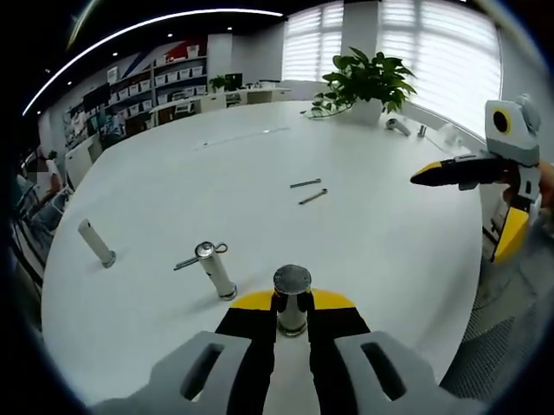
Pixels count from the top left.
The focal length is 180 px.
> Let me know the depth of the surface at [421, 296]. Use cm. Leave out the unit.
13.6
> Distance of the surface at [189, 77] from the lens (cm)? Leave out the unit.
319.8
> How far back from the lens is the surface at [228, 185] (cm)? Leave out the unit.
26.9
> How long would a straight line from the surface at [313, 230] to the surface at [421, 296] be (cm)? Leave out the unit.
14.4
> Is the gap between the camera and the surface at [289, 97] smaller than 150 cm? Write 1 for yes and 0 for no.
0
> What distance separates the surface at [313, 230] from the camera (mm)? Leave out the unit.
206
